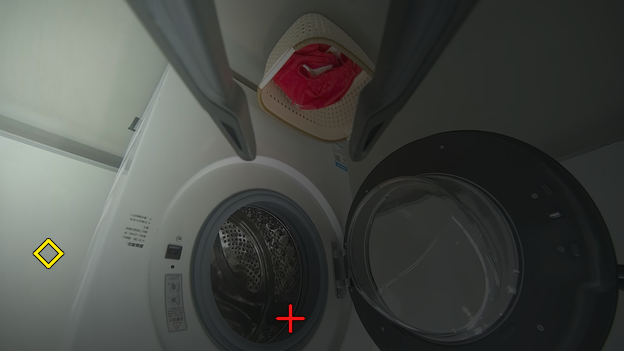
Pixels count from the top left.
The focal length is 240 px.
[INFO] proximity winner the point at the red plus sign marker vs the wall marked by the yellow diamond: The point at the red plus sign marker
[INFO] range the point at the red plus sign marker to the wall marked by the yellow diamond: 718 millimetres
